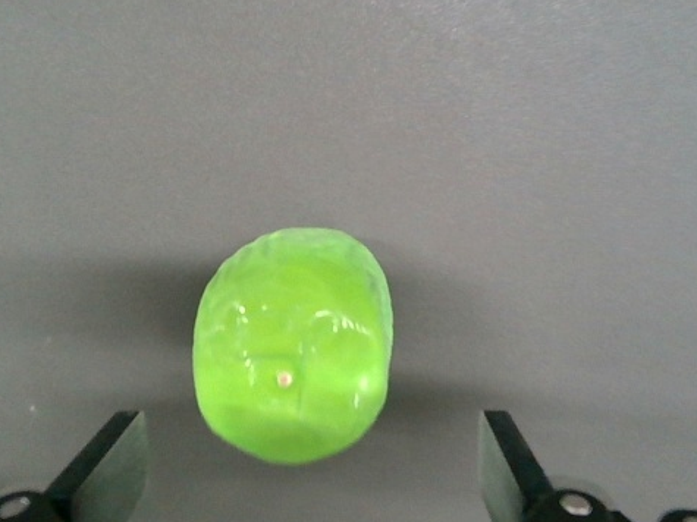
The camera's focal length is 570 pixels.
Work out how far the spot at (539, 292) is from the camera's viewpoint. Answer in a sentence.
Relative to the camera, the spot at (539, 292) sits at a depth of 22.3 cm.
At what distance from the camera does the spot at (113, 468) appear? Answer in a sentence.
From the viewpoint of this photo, the spot at (113, 468) is 13.4 cm away.
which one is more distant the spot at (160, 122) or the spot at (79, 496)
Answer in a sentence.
Ranking the spot at (160, 122) and the spot at (79, 496) by depth, the farther comes out as the spot at (160, 122).
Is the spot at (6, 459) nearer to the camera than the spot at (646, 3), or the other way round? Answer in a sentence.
Of the spot at (646, 3) and the spot at (6, 459), nearest the camera position is the spot at (646, 3).
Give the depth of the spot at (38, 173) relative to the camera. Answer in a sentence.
Seen from the camera, the spot at (38, 173) lies at a depth of 21.4 cm.
